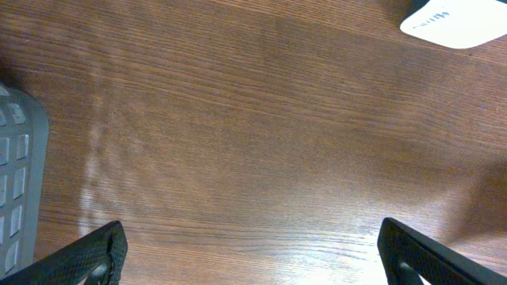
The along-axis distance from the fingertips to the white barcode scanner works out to 0.20 meters.
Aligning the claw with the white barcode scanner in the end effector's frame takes 0.20 meters to the right and 0.07 meters up.
